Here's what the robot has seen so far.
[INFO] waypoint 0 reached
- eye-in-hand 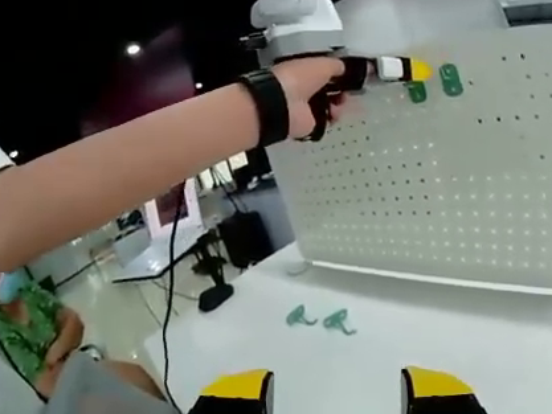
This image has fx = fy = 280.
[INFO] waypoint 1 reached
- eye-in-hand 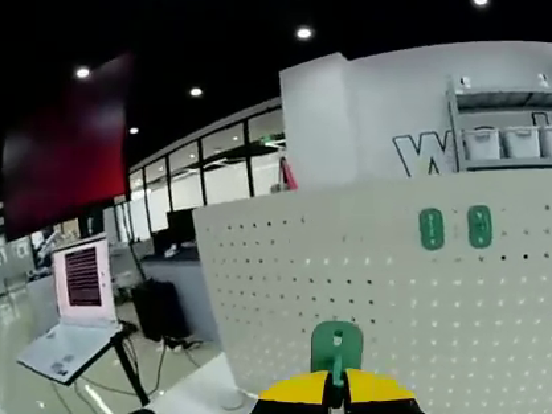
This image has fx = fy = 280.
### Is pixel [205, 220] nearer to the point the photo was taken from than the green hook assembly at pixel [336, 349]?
no

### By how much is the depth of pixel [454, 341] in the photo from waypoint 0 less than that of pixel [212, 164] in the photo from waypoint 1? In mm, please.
4343 millimeters

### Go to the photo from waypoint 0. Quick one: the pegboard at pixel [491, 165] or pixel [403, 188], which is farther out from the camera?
pixel [403, 188]

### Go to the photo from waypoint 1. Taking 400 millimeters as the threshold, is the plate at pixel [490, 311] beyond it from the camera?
no

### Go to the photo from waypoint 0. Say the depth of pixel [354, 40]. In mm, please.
2495 millimeters

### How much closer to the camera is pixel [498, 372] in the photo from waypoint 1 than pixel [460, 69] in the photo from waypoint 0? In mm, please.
58 millimeters

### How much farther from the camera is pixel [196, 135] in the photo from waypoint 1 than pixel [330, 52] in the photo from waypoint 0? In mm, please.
4540 millimeters

